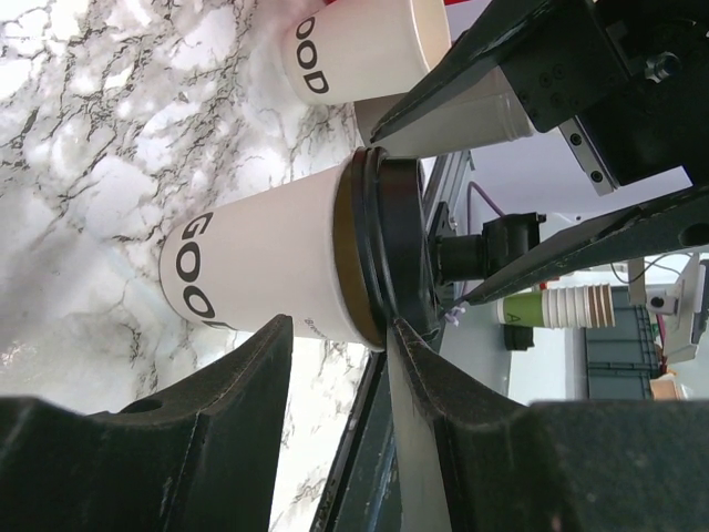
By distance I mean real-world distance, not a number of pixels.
How far do you reckon pixel (x=578, y=53) is from pixel (x=401, y=284)?
119 mm
Need the camera-distance difference: pixel (x=497, y=255) minus pixel (x=568, y=74).
356 mm
What distance is pixel (x=125, y=325) from the camera at?
205 mm
How far from pixel (x=125, y=325) is pixel (x=568, y=74)?
228 mm
